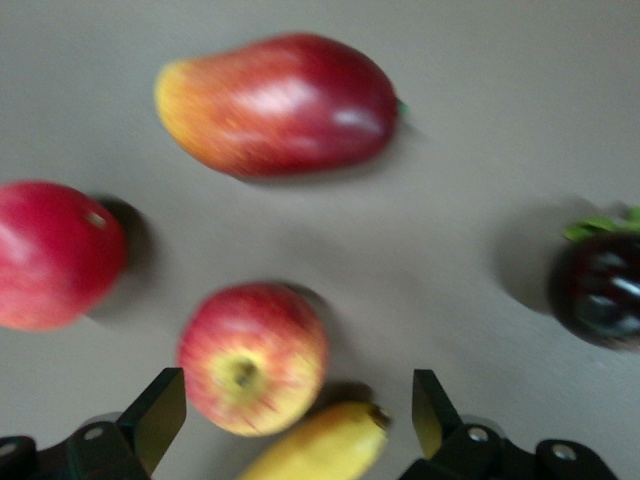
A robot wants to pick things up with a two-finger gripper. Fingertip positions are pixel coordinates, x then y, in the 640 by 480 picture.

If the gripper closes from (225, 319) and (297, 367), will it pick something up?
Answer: No

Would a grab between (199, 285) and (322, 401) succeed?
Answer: Yes

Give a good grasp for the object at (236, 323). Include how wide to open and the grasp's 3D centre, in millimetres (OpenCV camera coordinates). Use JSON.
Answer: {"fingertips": [[192, 290], [330, 395]], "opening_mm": 90, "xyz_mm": [-32, 51, 201]}

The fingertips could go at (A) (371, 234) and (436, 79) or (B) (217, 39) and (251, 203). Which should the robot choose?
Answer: B

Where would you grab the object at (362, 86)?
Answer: [[277, 29], [287, 198]]

